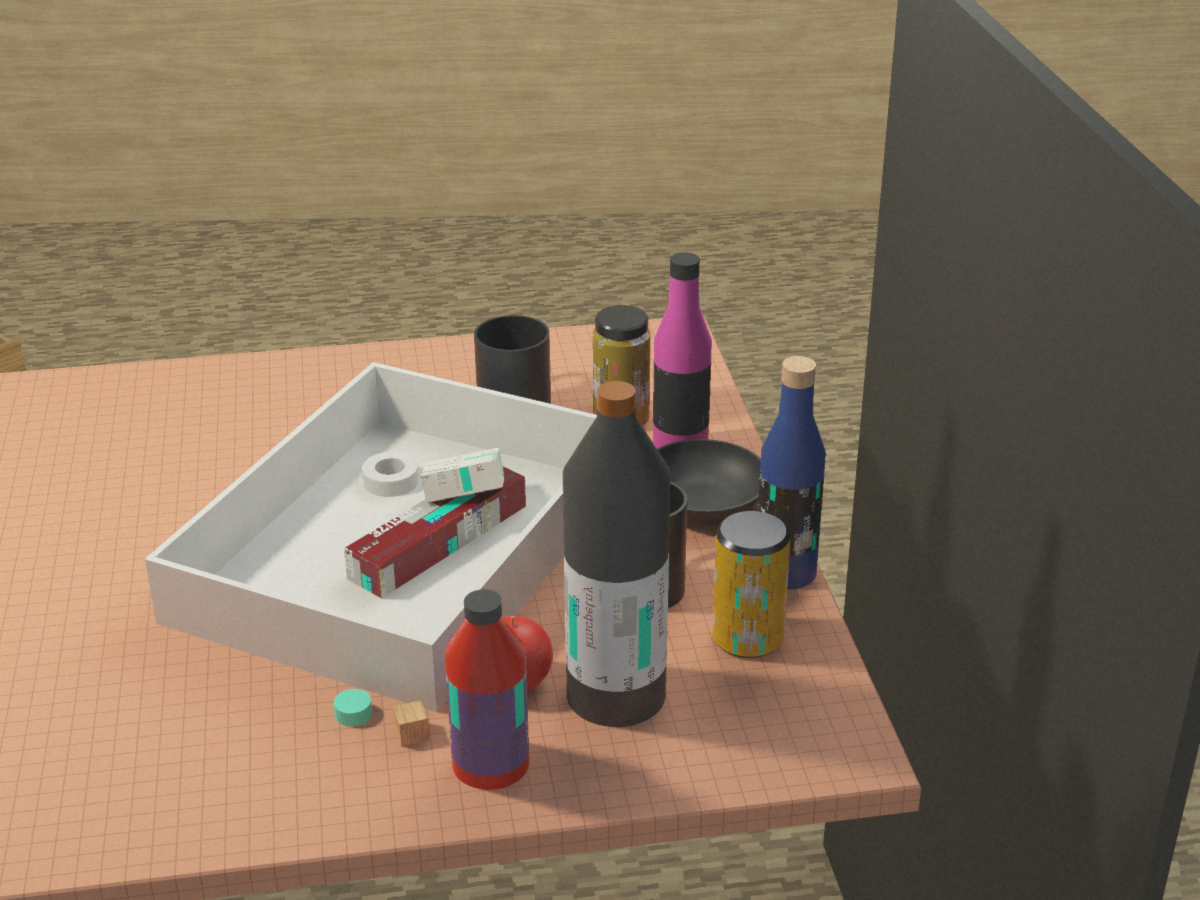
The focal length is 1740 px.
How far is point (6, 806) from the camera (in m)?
1.422
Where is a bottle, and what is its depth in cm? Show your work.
Position in the image: (616, 566)
Edges: (564, 554), (668, 554)
Span in the image = 668 - 564 = 104 px
Actual span ~ 8.5 cm
Distance from the camera = focal length * actual span / span in the image = 1740 * 8.5 / 104 = 142.2 cm
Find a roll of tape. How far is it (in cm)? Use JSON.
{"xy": [388, 466], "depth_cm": 183.0}
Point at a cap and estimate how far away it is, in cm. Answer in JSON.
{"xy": [352, 707], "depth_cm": 150.1}
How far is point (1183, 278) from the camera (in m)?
1.362
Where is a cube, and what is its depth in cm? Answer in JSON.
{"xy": [411, 723], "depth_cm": 147.1}
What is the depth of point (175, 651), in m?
1.590
